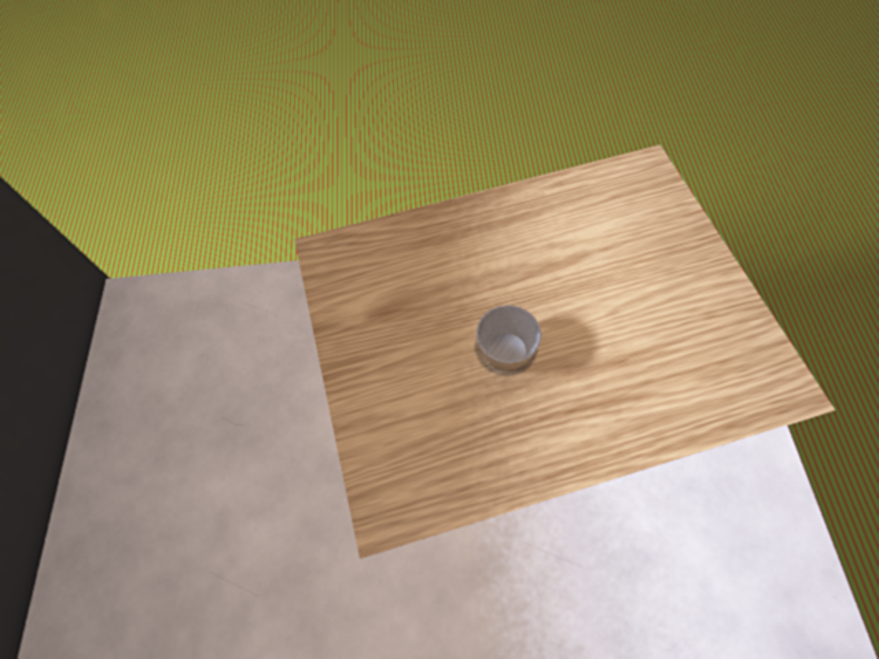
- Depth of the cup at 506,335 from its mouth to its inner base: 4.6 cm
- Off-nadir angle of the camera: 27 deg
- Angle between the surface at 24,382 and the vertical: 0 deg
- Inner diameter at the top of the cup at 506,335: 6.6 cm
